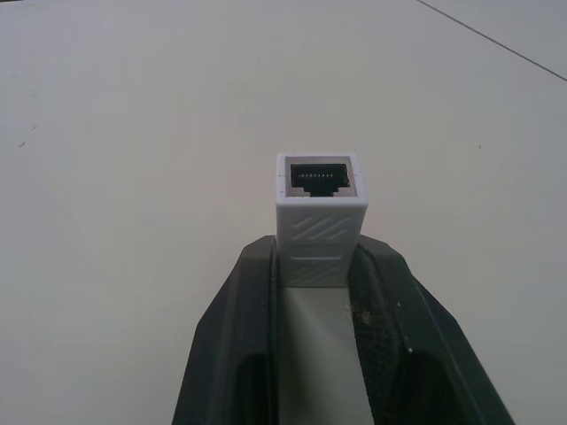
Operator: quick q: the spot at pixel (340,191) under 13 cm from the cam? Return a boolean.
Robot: true
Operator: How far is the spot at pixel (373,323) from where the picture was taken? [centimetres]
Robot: Relative to the camera, the spot at pixel (373,323) sits at a depth of 6.9 cm.
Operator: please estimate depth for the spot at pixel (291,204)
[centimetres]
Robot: The image puts the spot at pixel (291,204) at a depth of 7.6 cm.
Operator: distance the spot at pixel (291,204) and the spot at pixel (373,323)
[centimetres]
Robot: The distance of the spot at pixel (291,204) from the spot at pixel (373,323) is about 3.0 cm.
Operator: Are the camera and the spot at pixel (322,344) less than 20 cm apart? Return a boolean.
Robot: true
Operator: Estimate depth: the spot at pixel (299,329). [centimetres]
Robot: The spot at pixel (299,329) is at a depth of 9.1 cm.
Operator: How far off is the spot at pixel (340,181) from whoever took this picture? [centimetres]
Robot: Looking through the camera, the spot at pixel (340,181) is about 8.1 cm away.
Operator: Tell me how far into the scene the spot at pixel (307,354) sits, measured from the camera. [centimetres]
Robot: From where the picture was taken, the spot at pixel (307,354) is about 8.8 cm away.
